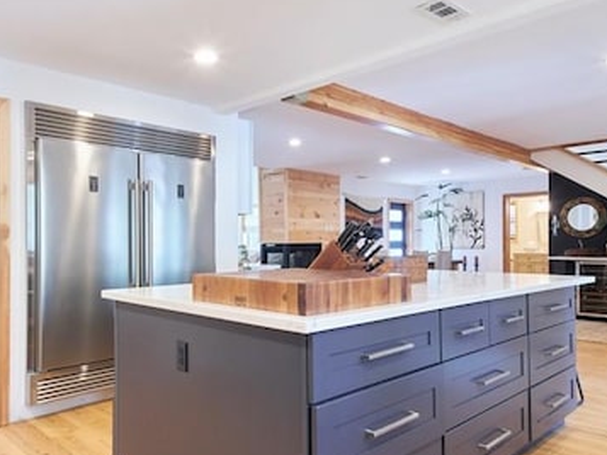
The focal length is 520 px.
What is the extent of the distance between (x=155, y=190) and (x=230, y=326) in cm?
222

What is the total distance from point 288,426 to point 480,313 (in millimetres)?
1094

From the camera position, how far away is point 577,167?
7.19 m

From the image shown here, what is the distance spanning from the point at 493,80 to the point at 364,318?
2885 millimetres

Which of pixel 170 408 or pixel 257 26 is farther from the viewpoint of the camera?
pixel 257 26

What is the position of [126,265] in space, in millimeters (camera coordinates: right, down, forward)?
(-1220, 264, 3426)

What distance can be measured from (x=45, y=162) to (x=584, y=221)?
6.96 meters

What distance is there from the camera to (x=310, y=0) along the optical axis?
2409 millimetres

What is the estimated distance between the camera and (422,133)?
484 cm

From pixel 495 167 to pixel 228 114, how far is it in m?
5.54

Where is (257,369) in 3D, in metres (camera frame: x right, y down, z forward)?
(-0.15, 0.44, 1.57)

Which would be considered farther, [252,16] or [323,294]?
[252,16]

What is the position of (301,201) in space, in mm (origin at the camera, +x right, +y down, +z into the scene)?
(-51, -394, 7911)

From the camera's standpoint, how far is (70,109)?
10.6 feet

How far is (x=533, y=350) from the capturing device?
2.64 meters

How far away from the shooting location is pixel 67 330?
3141 mm

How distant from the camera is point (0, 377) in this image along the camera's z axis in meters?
2.87

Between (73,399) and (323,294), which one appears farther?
(73,399)

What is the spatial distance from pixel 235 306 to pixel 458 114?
12.4ft

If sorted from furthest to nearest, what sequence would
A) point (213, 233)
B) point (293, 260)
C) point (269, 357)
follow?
point (293, 260) > point (213, 233) > point (269, 357)

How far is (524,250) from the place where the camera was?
1121cm

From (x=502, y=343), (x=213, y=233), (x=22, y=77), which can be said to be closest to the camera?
(x=502, y=343)

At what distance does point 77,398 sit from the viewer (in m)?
3.26
